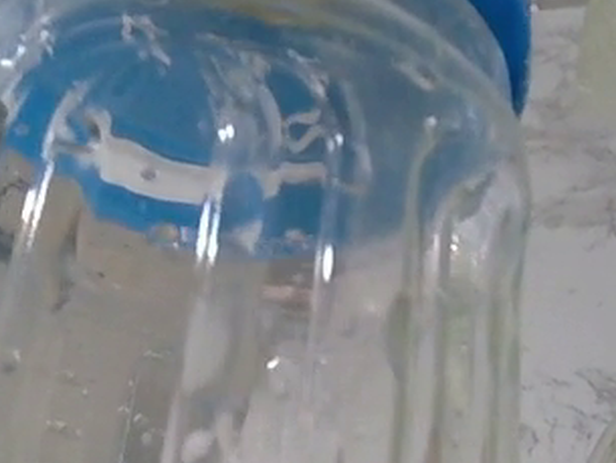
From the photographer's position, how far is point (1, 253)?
0.06 metres

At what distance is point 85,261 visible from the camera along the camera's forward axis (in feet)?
0.21

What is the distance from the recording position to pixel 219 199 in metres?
0.06

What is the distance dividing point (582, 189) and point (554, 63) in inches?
6.78

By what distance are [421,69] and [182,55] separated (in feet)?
0.06

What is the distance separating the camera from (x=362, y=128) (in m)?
0.07

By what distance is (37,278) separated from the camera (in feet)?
0.20

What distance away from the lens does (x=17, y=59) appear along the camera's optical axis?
68 millimetres

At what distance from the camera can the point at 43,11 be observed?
0.221 ft

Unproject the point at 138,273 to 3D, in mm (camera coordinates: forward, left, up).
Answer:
(62, 14, -3)

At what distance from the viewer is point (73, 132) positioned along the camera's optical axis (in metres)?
0.07

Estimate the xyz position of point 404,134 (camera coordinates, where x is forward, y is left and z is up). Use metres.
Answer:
(0.067, -0.008, 0.008)

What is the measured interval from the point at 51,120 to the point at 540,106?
0.69 metres

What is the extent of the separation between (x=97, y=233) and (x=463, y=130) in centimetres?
3.2

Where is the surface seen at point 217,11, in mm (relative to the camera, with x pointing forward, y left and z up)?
(66, 8, 18)

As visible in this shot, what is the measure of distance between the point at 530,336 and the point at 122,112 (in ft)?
1.71

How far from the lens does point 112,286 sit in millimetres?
62

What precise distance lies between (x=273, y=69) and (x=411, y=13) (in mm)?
12
